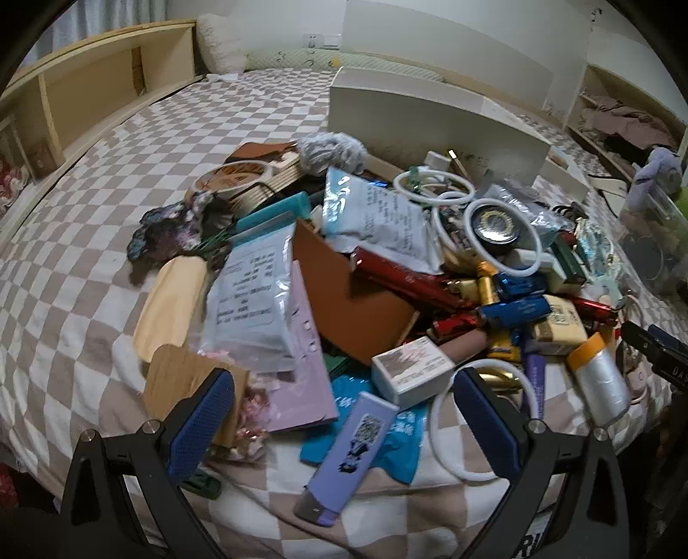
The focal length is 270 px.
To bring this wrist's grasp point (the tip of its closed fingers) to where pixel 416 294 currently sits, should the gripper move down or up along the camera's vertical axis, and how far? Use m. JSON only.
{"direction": "up", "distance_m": 0.035}

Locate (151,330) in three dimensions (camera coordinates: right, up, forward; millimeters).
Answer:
(-114, -21, 128)

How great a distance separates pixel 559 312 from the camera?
0.573ft

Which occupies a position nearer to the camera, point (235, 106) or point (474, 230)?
point (474, 230)

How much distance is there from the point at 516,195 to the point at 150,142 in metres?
0.586

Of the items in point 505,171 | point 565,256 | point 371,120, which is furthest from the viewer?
point 505,171

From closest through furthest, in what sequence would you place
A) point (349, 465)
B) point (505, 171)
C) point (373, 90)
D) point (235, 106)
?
point (349, 465)
point (373, 90)
point (505, 171)
point (235, 106)

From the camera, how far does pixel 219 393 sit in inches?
3.69

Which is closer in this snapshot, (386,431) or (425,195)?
(386,431)

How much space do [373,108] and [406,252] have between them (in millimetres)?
186

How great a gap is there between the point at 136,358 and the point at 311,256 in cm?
13.6

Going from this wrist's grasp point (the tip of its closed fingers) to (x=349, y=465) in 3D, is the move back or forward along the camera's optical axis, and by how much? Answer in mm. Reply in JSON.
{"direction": "back", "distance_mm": 19}

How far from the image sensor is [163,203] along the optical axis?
0.234m

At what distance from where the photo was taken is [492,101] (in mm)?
353

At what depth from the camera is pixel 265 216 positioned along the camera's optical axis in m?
0.180

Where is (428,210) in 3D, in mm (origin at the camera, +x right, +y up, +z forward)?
(79, 78, 224)

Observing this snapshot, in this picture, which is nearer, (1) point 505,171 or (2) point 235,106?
(1) point 505,171

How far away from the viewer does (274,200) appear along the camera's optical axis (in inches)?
8.14

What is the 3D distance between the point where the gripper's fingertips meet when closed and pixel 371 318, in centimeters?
3.8

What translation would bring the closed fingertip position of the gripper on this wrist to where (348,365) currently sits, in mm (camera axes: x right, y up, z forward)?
(4, -8, 26)

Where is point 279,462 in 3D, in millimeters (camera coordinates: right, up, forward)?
(-34, -91, 120)

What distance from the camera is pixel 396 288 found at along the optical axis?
0.158 metres

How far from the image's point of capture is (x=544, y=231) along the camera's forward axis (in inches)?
7.50

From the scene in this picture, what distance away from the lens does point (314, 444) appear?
4.97 inches

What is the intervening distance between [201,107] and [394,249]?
64.2 centimetres

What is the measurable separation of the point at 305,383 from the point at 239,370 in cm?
3.4

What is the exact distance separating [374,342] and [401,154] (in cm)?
24.6
